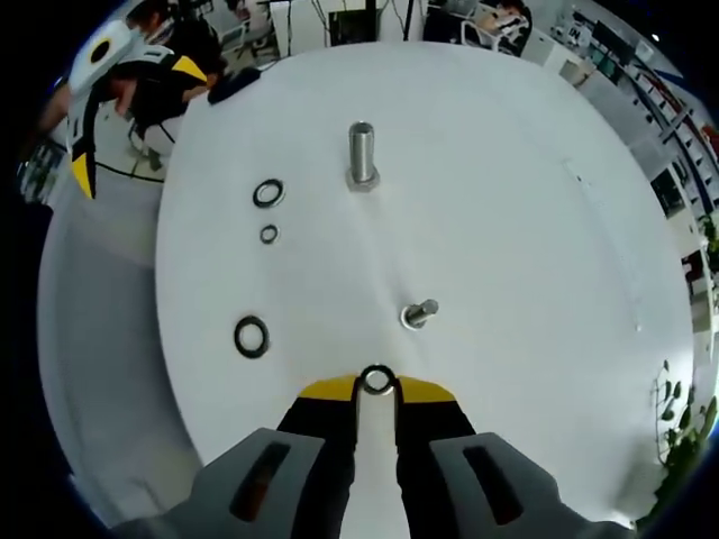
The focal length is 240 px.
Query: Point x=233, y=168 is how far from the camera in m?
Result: Approximately 0.226m
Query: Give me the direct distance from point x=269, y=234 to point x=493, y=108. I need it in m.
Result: Approximately 0.373m
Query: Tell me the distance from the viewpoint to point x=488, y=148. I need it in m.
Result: Approximately 0.238m
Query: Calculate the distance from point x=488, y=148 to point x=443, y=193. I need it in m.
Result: Approximately 0.110m
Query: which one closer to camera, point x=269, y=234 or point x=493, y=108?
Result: Point x=269, y=234
